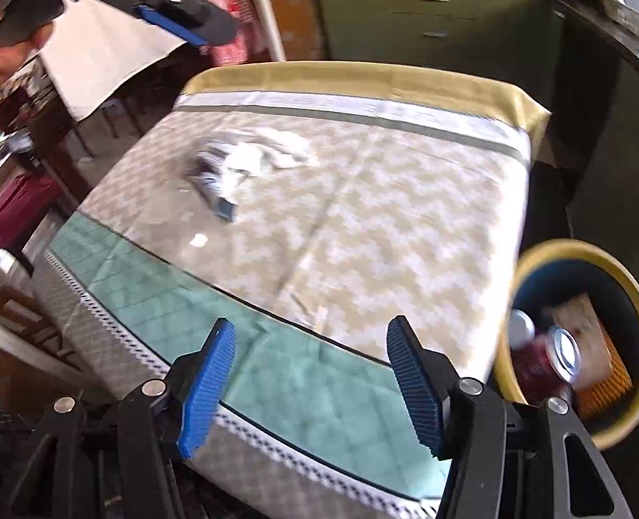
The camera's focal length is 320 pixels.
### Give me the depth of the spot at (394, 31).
140 cm

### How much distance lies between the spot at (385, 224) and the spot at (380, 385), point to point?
15 cm

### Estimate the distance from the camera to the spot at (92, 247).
35 cm

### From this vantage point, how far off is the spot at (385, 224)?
29 cm

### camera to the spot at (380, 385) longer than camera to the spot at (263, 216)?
no

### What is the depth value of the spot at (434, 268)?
26 cm

